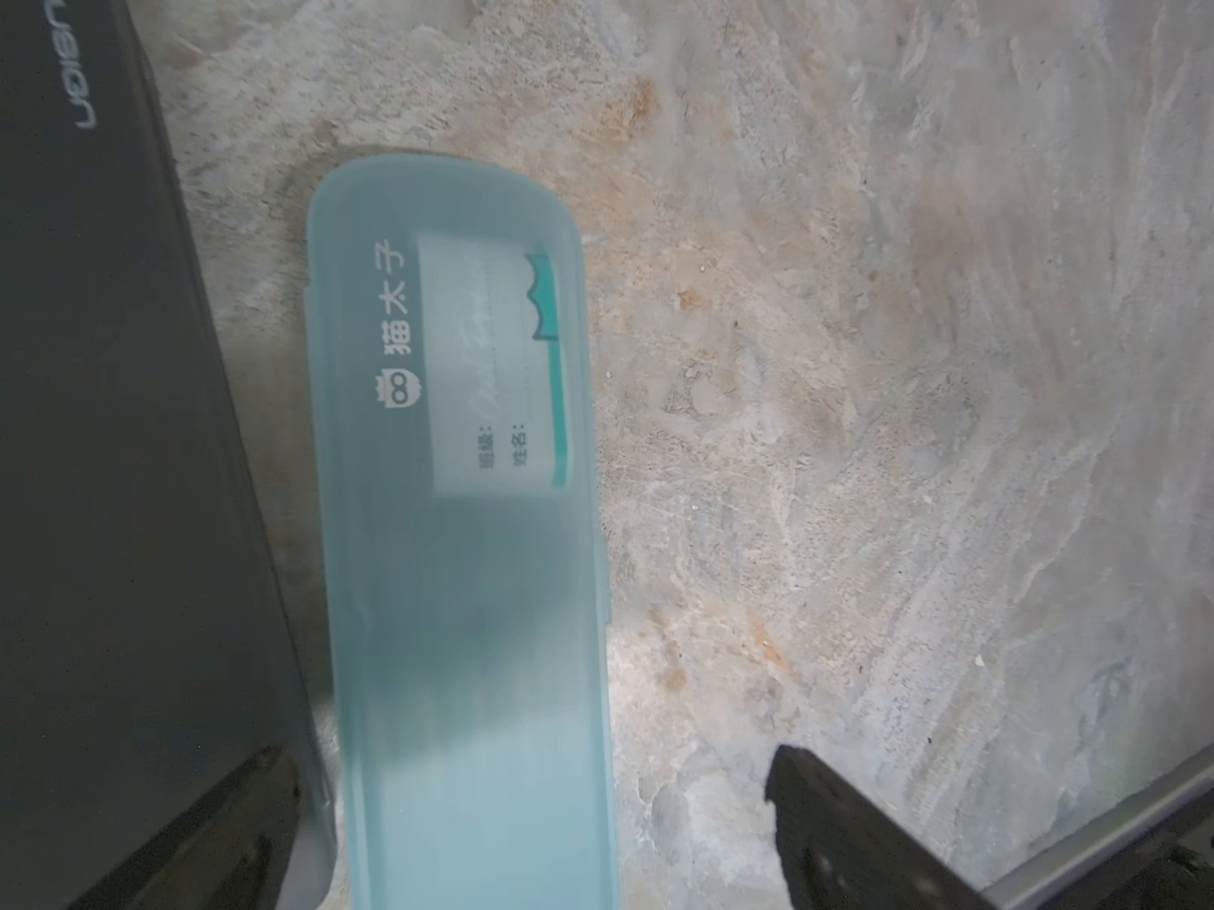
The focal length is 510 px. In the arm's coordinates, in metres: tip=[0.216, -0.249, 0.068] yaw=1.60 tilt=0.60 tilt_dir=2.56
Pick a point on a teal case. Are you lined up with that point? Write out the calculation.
Teal case: at (459, 590)
Where the gripper would land if lowered straight down: (479, 680)
Offset right in the picture: about -0.006 m
Offset up in the picture: about 0.022 m
Picture right, in the arm's axes = (cos(yaw), sin(yaw)) = (cos(1.60), sin(1.60)) = (-0.029, 1.000)
Picture up, in the arm's axes = (-sin(yaw), cos(yaw)) = (-1.000, -0.029)
Move = offset right * picture right + offset up * picture up = -0.006 * (-0.029, 1.000) + 0.022 * (-1.000, -0.029) = (-0.022, -0.007) m
Goal = tip + move = (0.216, -0.249) + (-0.022, -0.007) = (0.194, -0.256) m
Distance to move = sqrt((-0.022)^2 + (-0.007)^2) = 0.023 m
Lined up (within 0.02 m)? 0.023 >= 0.02, so no
